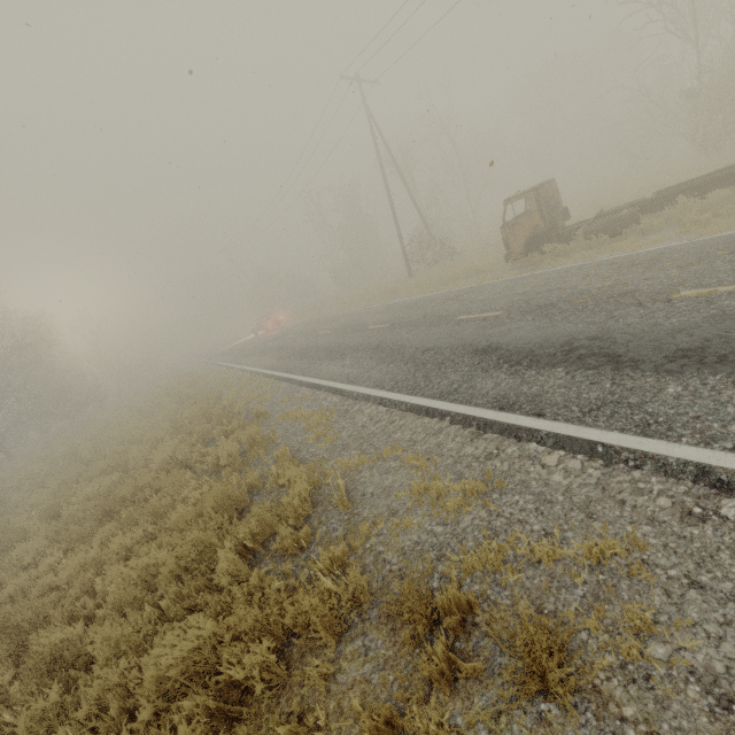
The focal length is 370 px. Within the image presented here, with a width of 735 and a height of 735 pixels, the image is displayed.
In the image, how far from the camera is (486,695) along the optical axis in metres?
2.41

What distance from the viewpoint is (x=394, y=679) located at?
274cm

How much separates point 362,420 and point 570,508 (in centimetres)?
430

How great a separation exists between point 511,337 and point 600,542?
4.91 m

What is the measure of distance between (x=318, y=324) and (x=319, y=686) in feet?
66.2

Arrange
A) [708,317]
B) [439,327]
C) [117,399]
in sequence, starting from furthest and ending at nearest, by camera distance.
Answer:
[117,399] > [439,327] > [708,317]

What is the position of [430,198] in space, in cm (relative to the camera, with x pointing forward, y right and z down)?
(2589, 441, -1193)

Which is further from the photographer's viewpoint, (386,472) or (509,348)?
(509,348)

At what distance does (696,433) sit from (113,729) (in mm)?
5924

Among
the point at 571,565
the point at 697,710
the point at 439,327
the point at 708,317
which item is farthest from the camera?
the point at 439,327

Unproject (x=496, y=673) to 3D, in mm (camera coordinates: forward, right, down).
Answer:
(2498, 878, 2080)

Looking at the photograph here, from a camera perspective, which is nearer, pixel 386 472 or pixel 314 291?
pixel 386 472

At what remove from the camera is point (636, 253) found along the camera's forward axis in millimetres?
9086

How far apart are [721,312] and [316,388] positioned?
8.41 metres

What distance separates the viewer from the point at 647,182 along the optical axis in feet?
61.4

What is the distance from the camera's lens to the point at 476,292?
12367 millimetres

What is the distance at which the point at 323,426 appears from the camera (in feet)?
25.7

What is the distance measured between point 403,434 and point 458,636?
3.37 meters

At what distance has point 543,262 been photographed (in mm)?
13094

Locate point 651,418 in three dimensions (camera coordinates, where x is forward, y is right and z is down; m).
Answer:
(3.78, 2.92, 0.53)

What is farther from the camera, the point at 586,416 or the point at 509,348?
the point at 509,348
